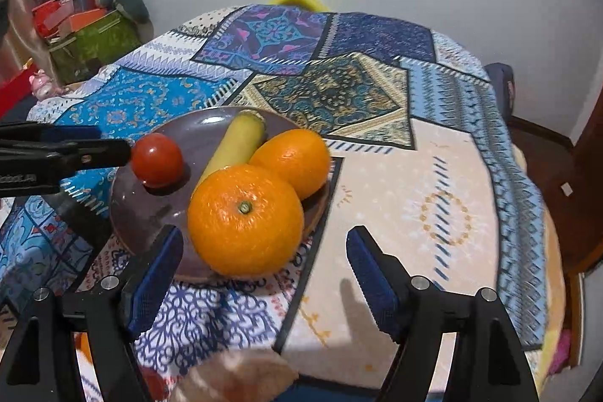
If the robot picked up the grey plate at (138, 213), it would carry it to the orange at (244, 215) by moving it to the right in the frame.
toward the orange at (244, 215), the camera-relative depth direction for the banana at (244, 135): closer
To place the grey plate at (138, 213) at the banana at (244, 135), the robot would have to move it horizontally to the right in the image.
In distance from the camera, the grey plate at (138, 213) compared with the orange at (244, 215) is farther.
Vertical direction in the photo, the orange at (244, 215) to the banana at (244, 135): up.
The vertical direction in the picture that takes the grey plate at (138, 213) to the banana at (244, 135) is up.
